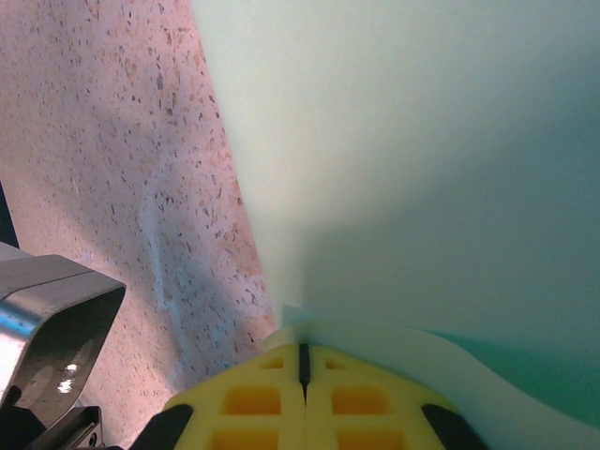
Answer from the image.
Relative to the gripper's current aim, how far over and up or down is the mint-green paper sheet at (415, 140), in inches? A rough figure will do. 1 inch right; 2 inches up
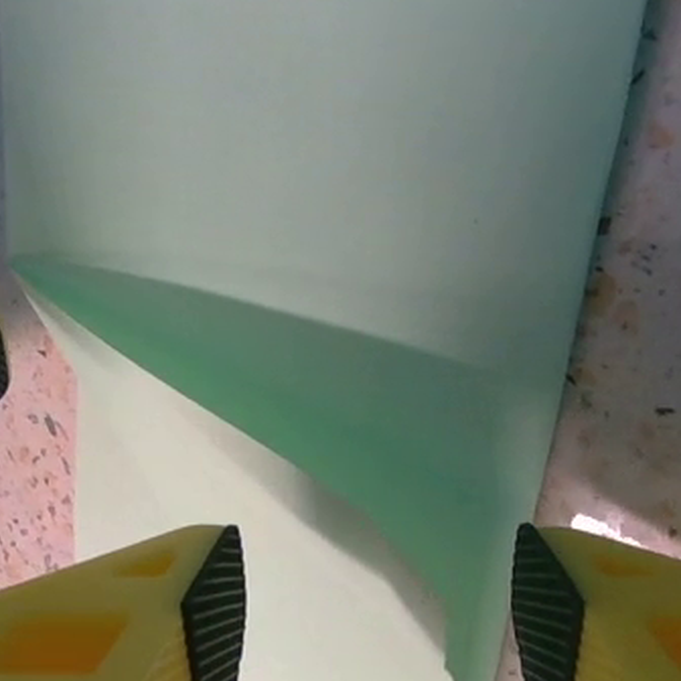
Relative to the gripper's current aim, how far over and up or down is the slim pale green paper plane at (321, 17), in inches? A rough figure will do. 0 inches left; 2 inches up
